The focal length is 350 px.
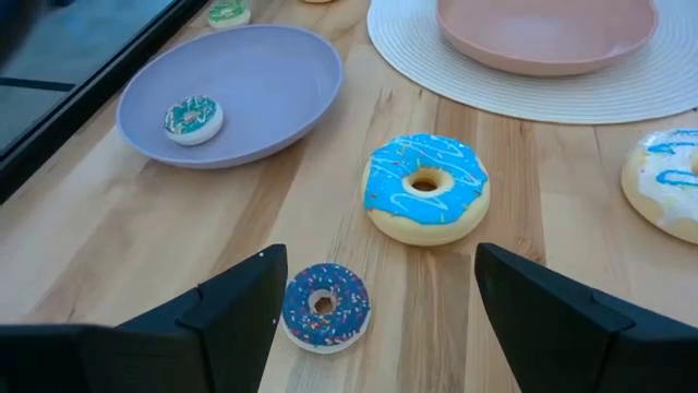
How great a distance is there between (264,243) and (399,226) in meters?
0.089

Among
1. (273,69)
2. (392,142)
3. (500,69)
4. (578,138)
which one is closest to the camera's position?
(392,142)

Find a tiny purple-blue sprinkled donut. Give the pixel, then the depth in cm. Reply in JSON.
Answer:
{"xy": [323, 306], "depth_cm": 19.3}

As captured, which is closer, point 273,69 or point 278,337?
point 278,337

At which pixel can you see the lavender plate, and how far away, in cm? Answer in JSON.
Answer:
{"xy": [229, 93], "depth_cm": 32.0}

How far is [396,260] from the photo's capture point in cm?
21.5

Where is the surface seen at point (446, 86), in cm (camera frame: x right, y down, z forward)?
(8.2, -9.9, 30.6)

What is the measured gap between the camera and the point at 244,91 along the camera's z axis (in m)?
0.320

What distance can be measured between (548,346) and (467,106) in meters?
0.251

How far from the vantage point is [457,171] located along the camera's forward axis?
0.215 metres

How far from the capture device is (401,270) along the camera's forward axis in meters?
0.211

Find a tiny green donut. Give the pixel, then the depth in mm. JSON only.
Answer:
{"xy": [193, 118], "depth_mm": 282}

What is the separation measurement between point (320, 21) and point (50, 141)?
28.8 centimetres

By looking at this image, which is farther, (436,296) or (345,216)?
(345,216)

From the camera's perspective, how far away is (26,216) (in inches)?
10.28

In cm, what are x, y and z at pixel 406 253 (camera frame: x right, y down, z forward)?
(3.3, 3.3, 21.7)

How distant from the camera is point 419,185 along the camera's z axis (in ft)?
0.750

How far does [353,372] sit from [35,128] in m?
0.332

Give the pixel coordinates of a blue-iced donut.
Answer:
(424, 188)

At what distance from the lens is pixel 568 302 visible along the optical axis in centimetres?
6.7

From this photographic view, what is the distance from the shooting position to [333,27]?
38.6 cm
